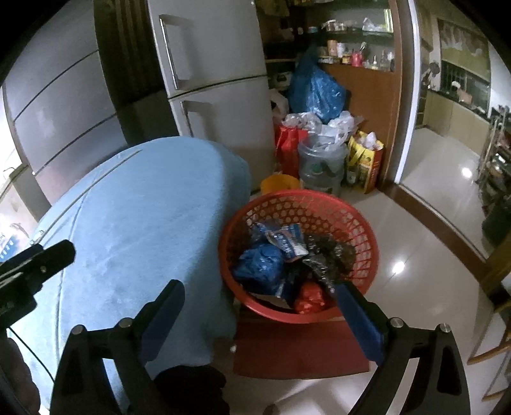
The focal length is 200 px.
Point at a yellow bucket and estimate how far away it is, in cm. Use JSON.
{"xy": [279, 184], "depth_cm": 100.1}
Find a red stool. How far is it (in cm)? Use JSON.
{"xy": [297, 348], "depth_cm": 29.1}
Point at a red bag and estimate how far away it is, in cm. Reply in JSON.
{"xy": [310, 295], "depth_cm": 26.2}
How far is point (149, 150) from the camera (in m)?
0.54
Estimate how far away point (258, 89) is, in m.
0.83
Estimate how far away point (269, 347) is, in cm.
29.9
